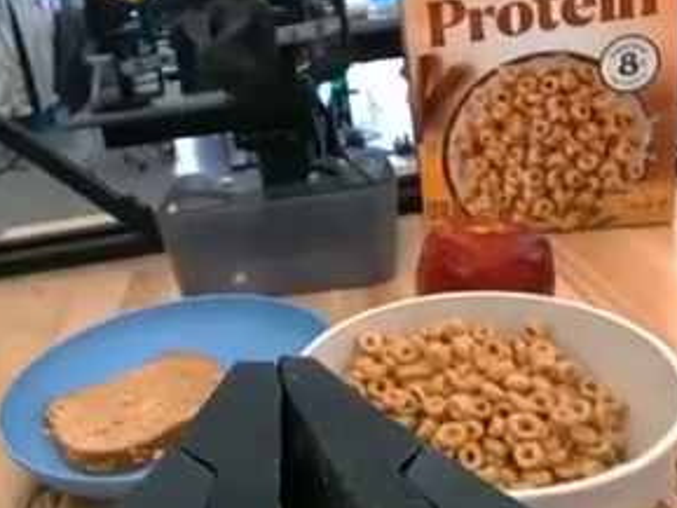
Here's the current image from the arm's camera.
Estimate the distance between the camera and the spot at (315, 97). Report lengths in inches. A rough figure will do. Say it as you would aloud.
twenty-four inches

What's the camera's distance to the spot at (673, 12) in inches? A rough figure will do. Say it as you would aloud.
twenty-four inches

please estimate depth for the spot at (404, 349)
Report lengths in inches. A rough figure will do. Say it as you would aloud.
fourteen inches

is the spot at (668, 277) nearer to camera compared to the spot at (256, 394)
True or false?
false

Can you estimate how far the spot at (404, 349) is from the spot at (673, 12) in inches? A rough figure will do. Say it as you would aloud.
sixteen inches

